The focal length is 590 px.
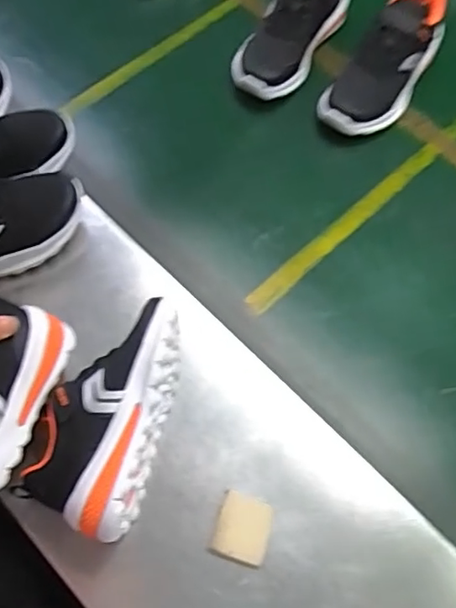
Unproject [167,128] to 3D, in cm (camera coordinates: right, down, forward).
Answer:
(-7.9, -22.4, 77.2)

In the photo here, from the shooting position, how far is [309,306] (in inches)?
25.76

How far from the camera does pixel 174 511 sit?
51.0 centimetres

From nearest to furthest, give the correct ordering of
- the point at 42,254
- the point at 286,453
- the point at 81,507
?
the point at 81,507, the point at 286,453, the point at 42,254

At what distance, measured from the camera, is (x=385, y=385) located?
62.7cm

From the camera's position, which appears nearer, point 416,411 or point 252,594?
point 252,594

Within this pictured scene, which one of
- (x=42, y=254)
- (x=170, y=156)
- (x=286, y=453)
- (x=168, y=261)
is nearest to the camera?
(x=286, y=453)

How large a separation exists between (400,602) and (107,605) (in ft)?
0.813

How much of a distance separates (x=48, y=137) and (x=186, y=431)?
35.8 cm

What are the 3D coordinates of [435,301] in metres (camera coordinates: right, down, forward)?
(0.229, -0.001, 0.675)

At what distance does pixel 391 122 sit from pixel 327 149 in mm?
82

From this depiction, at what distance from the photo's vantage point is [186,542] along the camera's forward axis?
1.633 feet

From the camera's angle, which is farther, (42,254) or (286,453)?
(42,254)

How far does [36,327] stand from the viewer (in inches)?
19.92

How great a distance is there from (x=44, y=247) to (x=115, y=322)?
107mm

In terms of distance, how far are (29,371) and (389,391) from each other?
1.204 feet

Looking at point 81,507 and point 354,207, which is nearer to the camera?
point 81,507

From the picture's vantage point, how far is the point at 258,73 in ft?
2.465

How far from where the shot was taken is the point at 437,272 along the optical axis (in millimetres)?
691

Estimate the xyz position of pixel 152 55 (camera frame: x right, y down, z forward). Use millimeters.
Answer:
(-104, -332, 816)

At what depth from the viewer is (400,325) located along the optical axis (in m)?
0.656

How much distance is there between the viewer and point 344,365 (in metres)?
0.633

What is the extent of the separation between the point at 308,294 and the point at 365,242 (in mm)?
103
